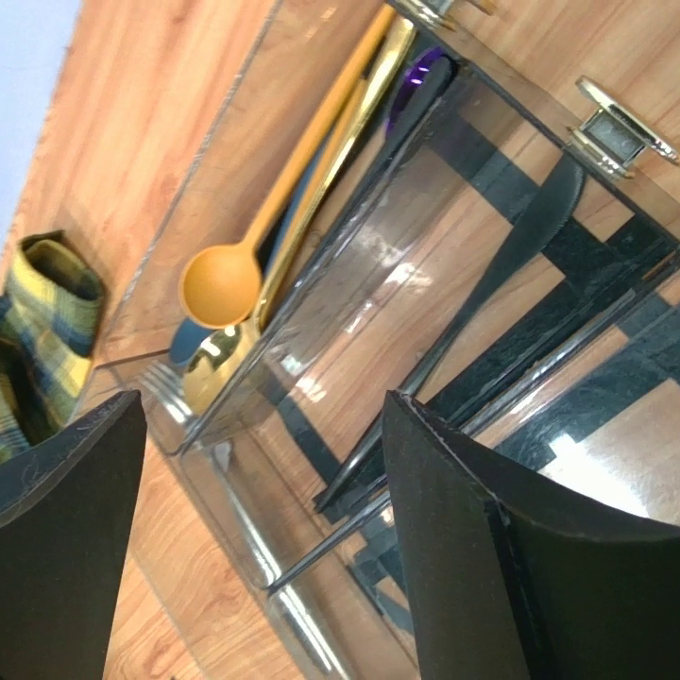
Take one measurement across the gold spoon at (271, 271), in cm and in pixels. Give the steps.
Physical span ~ 20.1 cm
Endpoints: (189, 407), (412, 39)
Span in the image = sqrt((412 - 189)**2 + (407 - 39)**2) = 430 px
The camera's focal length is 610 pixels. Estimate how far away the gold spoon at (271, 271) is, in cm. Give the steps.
Depth = focal length * physical span / span in the image = 610 * 20.1 / 430 = 28.5 cm
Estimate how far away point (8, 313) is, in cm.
50.0
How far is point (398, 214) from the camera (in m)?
0.27
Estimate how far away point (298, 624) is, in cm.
35.6
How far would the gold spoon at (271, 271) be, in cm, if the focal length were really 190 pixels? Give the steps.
Depth = focal length * physical span / span in the image = 190 * 20.1 / 430 = 8.9 cm
